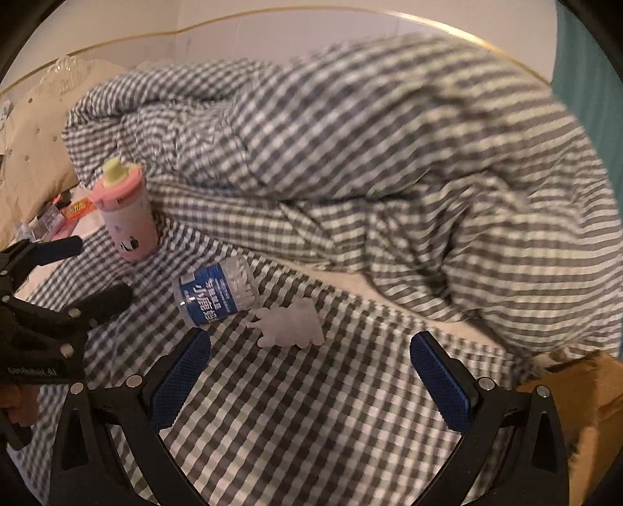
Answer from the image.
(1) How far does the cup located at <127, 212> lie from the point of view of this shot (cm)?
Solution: ~25.1 centimeters
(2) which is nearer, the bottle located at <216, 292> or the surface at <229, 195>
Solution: The bottle located at <216, 292>
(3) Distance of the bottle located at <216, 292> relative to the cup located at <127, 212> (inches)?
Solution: ~7.2 inches
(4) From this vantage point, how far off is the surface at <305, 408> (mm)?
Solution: ~201 millimeters
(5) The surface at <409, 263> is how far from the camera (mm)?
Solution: ~289 millimeters
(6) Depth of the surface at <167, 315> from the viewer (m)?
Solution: ~0.253 meters
